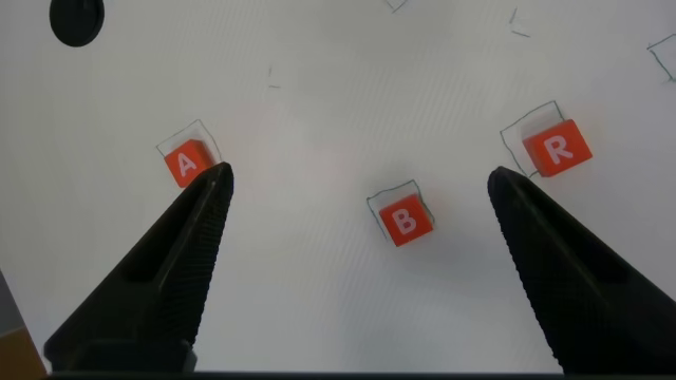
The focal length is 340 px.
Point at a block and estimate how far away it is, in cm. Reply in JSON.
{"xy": [557, 148], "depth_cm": 22.6}
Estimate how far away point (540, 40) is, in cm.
23.8
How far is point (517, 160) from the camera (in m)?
0.24
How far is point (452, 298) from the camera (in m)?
0.26
